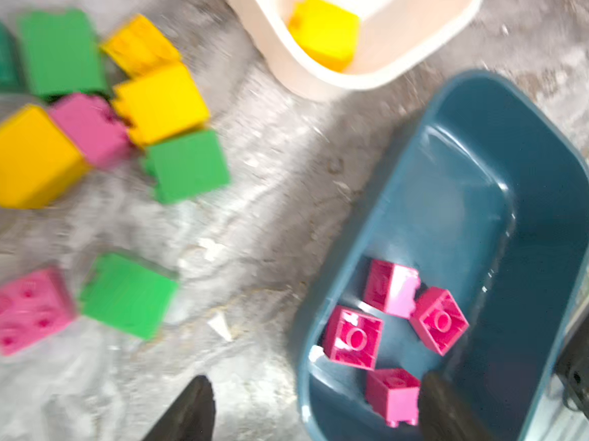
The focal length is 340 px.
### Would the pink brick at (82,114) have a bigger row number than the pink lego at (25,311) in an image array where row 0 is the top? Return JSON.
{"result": "no"}

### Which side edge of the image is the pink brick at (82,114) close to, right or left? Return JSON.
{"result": "left"}

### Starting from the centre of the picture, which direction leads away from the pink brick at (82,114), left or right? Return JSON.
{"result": "right"}

